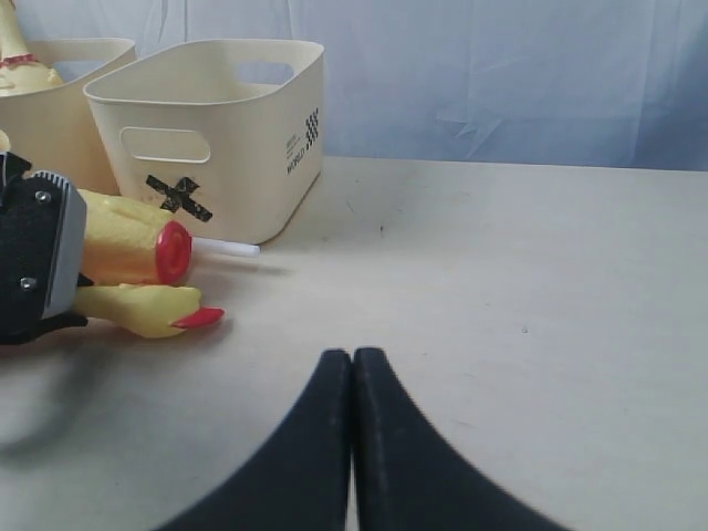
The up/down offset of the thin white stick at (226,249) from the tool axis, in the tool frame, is 11 cm down.
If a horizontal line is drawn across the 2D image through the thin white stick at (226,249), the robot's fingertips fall below it.
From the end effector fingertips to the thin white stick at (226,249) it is 40 cm.
